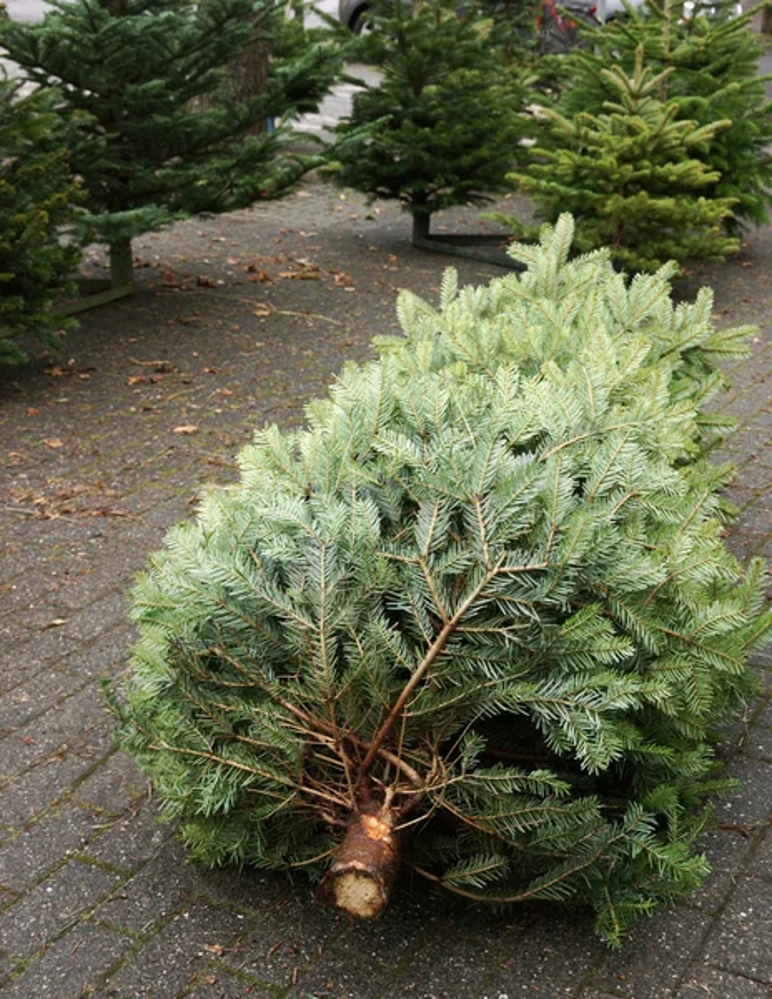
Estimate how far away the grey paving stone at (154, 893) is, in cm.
333.0
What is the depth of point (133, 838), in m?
3.557
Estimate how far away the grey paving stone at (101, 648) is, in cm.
454.3
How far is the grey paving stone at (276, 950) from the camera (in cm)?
315.6
